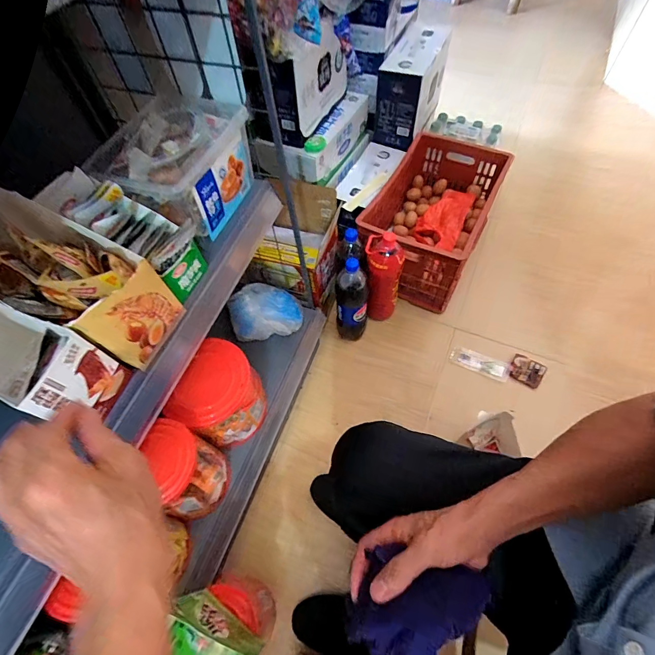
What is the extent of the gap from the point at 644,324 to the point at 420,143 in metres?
0.860

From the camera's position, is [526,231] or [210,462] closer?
[210,462]

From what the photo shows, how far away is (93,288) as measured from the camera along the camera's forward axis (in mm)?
365

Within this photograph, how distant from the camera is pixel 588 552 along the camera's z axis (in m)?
0.357

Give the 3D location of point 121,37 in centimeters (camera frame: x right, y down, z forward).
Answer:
(-28.4, -40.0, 49.5)

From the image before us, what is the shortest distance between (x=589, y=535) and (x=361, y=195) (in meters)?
0.913

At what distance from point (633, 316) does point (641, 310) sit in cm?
2.8

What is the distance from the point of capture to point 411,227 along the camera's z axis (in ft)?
3.865

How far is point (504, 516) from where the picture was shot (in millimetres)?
331

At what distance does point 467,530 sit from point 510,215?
1.116 metres

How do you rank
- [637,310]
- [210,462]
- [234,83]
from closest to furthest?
[234,83], [210,462], [637,310]

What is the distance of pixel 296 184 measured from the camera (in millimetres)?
893

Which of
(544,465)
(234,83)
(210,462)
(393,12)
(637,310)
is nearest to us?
(544,465)

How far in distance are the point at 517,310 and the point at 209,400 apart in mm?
926

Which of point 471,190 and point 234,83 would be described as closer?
point 234,83

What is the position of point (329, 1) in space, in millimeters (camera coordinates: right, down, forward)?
(5, -654, 719)

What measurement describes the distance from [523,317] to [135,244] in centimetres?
104.4

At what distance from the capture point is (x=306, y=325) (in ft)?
2.872

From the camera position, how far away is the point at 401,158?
3.761 ft

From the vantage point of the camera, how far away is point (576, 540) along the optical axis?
1.203 feet

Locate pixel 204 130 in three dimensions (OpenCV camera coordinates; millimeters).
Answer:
(-183, -295, 537)

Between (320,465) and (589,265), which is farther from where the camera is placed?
(589,265)

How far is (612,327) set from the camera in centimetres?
106.7
